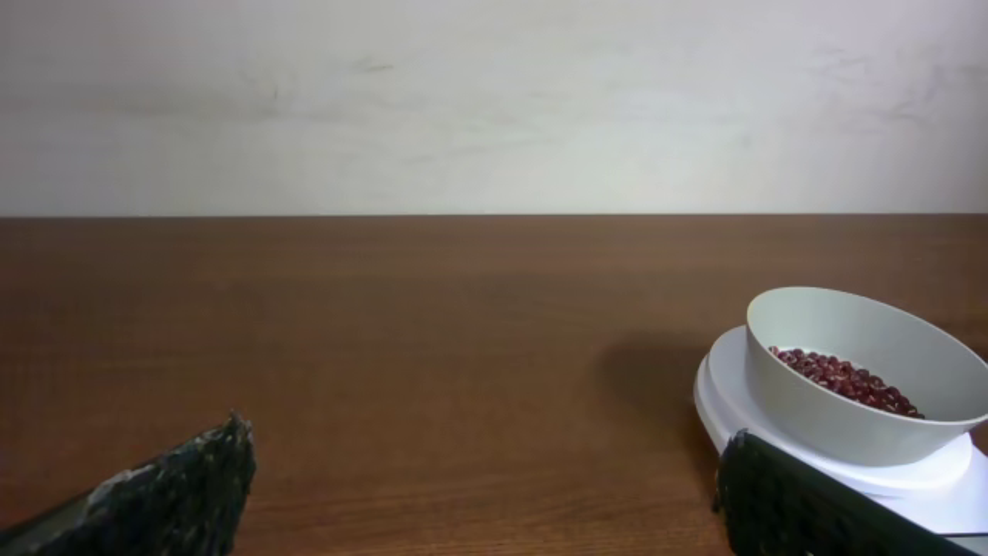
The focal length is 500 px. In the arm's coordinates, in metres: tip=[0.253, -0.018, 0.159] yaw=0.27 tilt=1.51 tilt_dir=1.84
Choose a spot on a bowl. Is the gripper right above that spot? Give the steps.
Bowl: pixel (825, 322)
Spot straight below the gripper: below the image
Error right in the image ~ 0.232 m
Error up in the image ~ 0.219 m
Image right, in the arm's axes = (cos(yaw), sin(yaw)) = (cos(0.27), sin(0.27)) = (0.964, 0.267)
Image up, in the arm's axes = (-sin(yaw), cos(yaw)) = (-0.267, 0.964)
Move = error right * image right + error up * image up = 0.232 * (0.964, 0.267) + 0.219 * (-0.267, 0.964) = (0.165, 0.273) m
Target = tip + move = (0.253, -0.018) + (0.165, 0.273) = (0.418, 0.255) m
Length of the move = sqrt(0.165**2 + 0.273**2) = 0.319 m
Lined up (within 0.02 m)? 0.319 >= 0.02, so no
